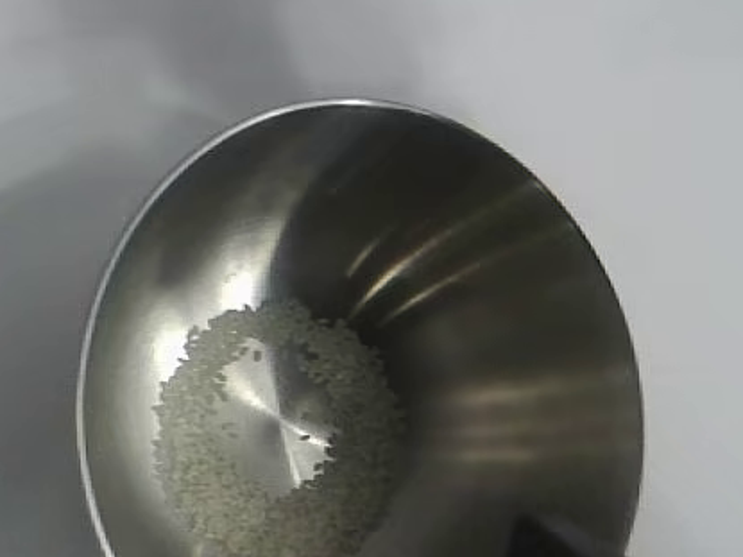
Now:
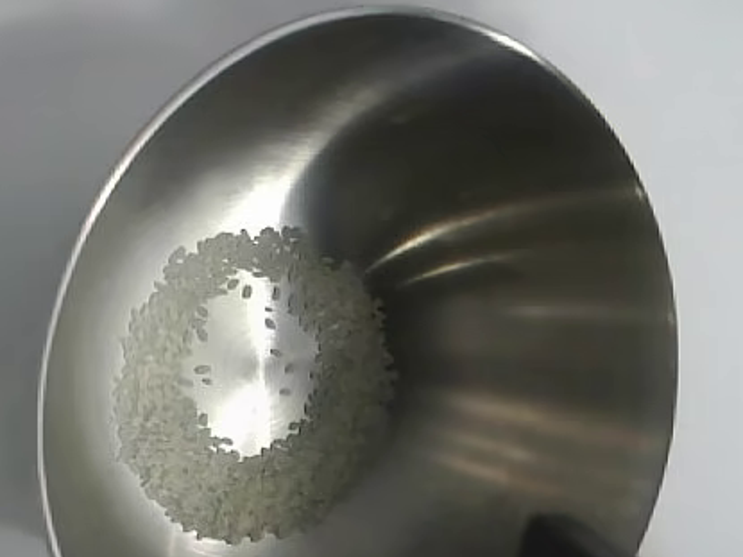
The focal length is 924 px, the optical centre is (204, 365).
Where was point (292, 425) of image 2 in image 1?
[317, 466]
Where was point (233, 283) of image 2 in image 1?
[244, 350]
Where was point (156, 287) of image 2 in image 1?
[179, 361]
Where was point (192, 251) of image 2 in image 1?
[205, 328]
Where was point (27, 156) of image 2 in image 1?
[59, 273]
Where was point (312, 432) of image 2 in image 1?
[336, 470]
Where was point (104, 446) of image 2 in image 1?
[152, 500]
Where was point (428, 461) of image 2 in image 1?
[442, 477]
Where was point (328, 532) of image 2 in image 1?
[365, 556]
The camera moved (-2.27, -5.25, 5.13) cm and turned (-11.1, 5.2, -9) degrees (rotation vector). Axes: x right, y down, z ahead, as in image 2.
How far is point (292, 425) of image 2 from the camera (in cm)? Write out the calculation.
Same point in image 1: (317, 466)
Lens distortion: small
With the camera's turn undone = (317, 466) rotated by (11.1, -5.2, 9) degrees = (229, 297)
Disparity in y = 297 - 425 = -128 px
Pixels from centre = 297 - 365 = -68 px
Depth = (focal length * move down - pixels from centre * move ahead) / disparity = (924 * (-5.25) - (-68) * 5.13) / (-128) = (-4851 - (-348.84)) / (-128) = -4502.16 / (-128) = 35.2 cm
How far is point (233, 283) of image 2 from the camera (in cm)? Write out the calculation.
Same point in image 1: (244, 350)
Lens distortion: small
With the camera's turn undone = (244, 350) rotated by (11.1, -5.2, 9) degrees = (176, 169)
Disparity in y = 169 - 283 = -114 px
Pixels from centre = 169 - 365 = -196 px
Depth = (focal length * move down - pixels from centre * move ahead) / disparity = (924 * (-5.25) - (-196) * 5.13) / (-114) = (-4851 - (-1005.48)) / (-114) = -3845.52 / (-114) = 33.7 cm
